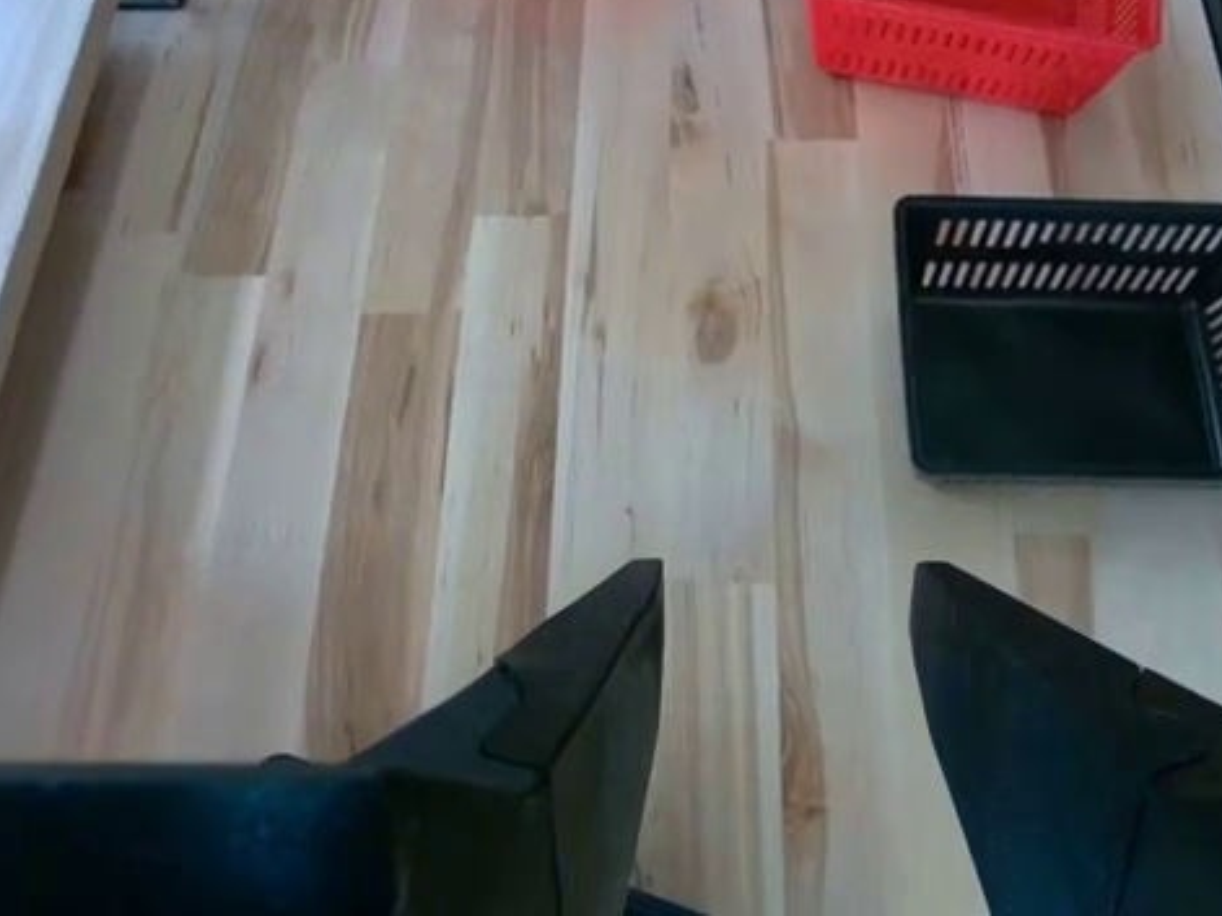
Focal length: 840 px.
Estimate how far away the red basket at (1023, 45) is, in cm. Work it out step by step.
Physical size: about 14.3 cm
Edges: (815, 48), (1150, 48)
Apparent size = 1150 - 815 = 335 px
Depth = focal length * physical size / apparent size = 840 * 14.3 / 335 = 35.9 cm
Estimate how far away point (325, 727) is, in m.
0.308
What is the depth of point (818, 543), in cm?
33.5
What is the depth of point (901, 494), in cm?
34.2
